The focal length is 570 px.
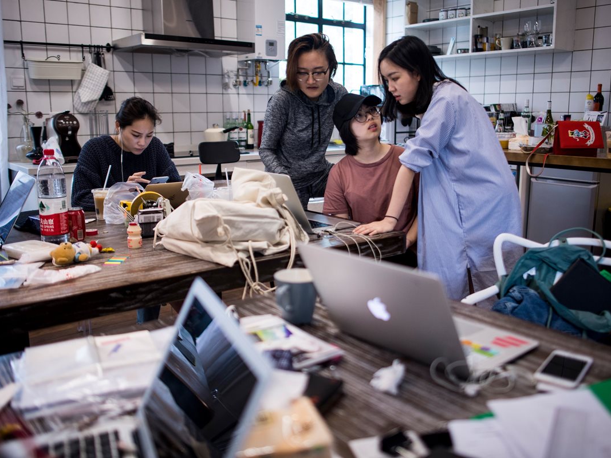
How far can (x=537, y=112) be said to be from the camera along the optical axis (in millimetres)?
4860

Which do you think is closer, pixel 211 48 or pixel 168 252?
pixel 168 252

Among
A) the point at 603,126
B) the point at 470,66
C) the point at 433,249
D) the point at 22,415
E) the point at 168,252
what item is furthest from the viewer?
the point at 470,66

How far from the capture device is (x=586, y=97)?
449 centimetres

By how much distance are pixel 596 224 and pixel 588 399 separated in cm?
337

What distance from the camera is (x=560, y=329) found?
1.32 metres

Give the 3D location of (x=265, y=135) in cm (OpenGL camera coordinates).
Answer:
(-20, 46, -283)

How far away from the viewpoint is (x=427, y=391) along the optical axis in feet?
2.92

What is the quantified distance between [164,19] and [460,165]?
9.38 feet

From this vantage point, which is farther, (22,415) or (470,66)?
(470,66)

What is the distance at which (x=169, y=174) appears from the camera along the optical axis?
306 cm

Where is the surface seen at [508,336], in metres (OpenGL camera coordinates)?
(0.38, -0.20, -1.07)

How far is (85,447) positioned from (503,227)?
5.89 feet

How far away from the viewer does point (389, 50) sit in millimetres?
2111

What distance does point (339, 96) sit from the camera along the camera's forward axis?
295cm

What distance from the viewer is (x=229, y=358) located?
1.29m

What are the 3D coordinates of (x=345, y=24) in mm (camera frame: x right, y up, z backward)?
(406, 2104, -5871)

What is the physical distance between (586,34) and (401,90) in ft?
10.4

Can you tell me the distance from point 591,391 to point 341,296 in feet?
1.43

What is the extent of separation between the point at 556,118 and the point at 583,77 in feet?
1.24

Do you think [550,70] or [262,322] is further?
[550,70]

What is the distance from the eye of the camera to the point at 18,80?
3.92m

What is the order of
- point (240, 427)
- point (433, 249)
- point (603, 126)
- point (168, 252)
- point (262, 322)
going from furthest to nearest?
point (603, 126), point (433, 249), point (168, 252), point (262, 322), point (240, 427)
